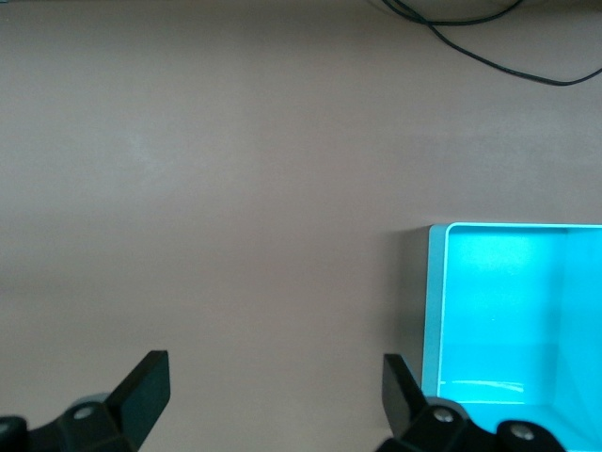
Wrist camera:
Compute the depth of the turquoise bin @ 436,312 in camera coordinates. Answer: That's 20.6 in.
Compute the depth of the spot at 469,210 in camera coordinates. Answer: That's 22.9 in.
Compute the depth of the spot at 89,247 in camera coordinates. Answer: That's 23.7 in.
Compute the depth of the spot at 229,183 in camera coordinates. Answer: That's 23.1 in.
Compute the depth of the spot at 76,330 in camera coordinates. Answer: That's 24.3 in.
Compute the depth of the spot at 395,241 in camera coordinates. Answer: That's 23.2 in.
